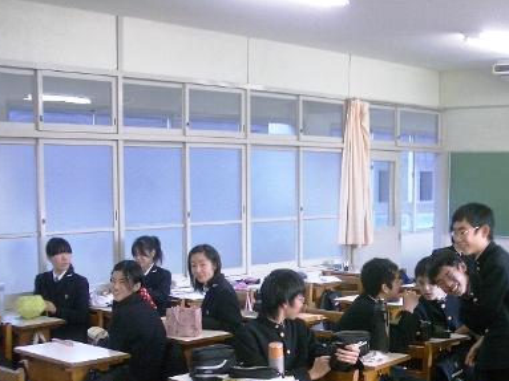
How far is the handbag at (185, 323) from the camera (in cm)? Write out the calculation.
Opposite edges: (164, 322), (201, 322)
Actual size ~ 22.7 cm
Size in the image = 201 - 164 = 37 px
Focal length ~ 860 px
Depth = focal length * actual size / size in the image = 860 * 22.7 / 37 = 527.6 cm
